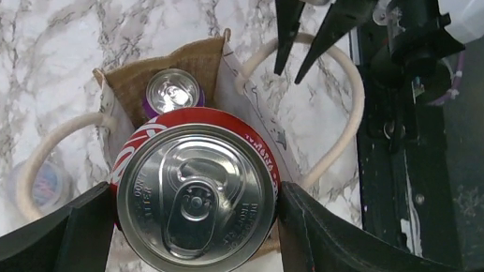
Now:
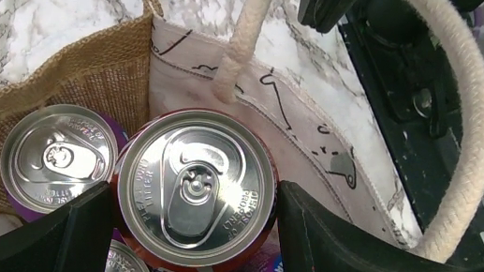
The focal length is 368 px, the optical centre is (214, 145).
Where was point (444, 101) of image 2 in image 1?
[403, 131]
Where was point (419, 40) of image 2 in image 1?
[401, 88]
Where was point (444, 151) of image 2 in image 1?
[395, 163]
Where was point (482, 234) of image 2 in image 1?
[402, 220]
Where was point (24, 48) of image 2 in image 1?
[152, 32]
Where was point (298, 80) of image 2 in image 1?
[312, 93]
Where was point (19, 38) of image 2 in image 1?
[150, 26]
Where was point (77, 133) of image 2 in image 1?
[182, 85]
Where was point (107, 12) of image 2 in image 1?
[205, 21]
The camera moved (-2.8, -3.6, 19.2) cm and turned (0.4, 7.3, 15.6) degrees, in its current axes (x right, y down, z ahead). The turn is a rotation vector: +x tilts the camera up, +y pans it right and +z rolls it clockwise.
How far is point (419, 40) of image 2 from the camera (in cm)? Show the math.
Match in image 1: (401, 88)
Lens distortion: small
Without the rotation = (401, 88) rotated by (-0.4, -7.3, -15.6) degrees = (325, 54)
Shift in x = 325 - 419 = -94 px
Pixels from centre = 325 - 214 = 111 px
Depth = (focal length * move right - pixels from centre * move ahead) / shift = (368 * (-2.8) - 111 * 19.2) / (-94) = (-1030.4 - 2131.2) / (-94) = -3161.6 / (-94) = 33.6 cm
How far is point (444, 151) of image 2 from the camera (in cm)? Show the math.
Match in image 1: (395, 163)
Lens distortion: small
Without the rotation = (395, 163) rotated by (-0.4, -7.3, -15.6) degrees = (339, 124)
Shift in x = 339 - 444 = -105 px
Pixels from centre = 339 - 214 = 125 px
Depth = (focal length * move right - pixels from centre * move ahead) / shift = (368 * (-2.8) - 125 * 19.2) / (-105) = (-1030.4 - 2400) / (-105) = -3430.4 / (-105) = 32.7 cm
